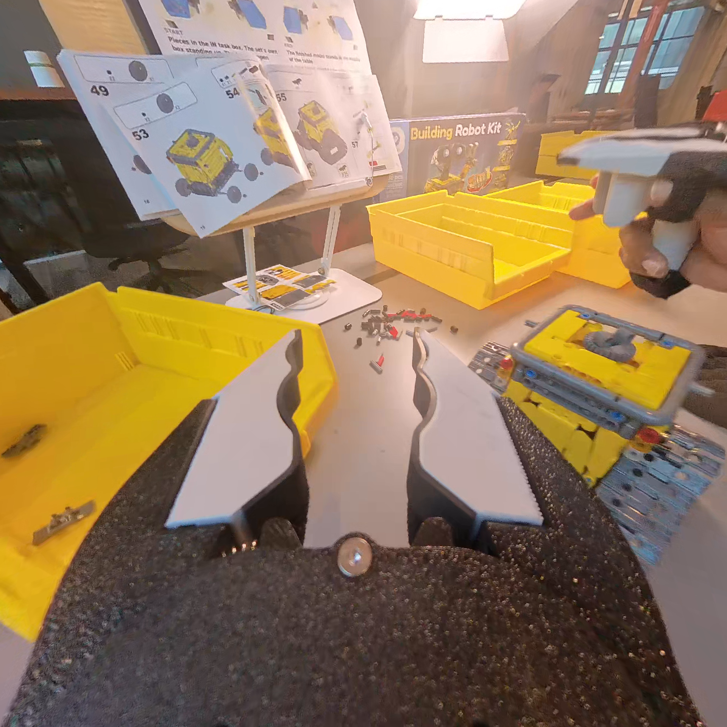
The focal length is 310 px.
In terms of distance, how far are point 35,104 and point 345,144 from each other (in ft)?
4.570

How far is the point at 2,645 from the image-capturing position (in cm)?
18.3

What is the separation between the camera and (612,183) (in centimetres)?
23.6

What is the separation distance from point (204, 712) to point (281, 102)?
18.53 inches

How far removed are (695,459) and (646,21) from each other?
636.2 centimetres

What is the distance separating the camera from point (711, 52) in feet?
11.603

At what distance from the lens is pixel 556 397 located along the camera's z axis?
194 mm

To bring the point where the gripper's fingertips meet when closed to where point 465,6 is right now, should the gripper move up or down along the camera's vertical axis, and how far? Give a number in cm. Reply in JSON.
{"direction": "up", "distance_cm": 65.0}

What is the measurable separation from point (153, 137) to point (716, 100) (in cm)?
378.3

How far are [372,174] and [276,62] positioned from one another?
0.162 m

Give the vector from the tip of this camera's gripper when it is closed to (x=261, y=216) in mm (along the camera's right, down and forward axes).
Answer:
(-117, -155, 198)

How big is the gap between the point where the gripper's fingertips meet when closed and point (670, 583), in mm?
253

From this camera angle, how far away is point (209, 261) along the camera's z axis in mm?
2358

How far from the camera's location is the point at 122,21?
0.885 feet

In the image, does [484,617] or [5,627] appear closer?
[484,617]

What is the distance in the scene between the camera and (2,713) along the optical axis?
0.531 ft

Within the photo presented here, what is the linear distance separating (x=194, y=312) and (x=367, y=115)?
0.365 meters

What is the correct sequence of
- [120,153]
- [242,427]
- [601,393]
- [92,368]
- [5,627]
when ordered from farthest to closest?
1. [92,368]
2. [120,153]
3. [5,627]
4. [601,393]
5. [242,427]

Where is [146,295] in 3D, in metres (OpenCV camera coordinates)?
(-0.224, -0.070, 0.316)

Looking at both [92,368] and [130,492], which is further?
[92,368]

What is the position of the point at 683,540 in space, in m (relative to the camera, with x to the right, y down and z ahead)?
(0.223, 0.124, 0.213)

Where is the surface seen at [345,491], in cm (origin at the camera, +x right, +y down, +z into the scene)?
(-1.5, 10.5, 25.0)

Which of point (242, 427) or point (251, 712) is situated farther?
point (242, 427)

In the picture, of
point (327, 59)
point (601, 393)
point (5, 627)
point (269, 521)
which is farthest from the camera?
point (327, 59)

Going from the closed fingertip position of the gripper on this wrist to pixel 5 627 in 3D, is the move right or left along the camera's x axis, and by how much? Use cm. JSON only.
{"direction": "left", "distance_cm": 22.3}

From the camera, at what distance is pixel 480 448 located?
7.7 cm

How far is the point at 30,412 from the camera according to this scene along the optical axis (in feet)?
0.982
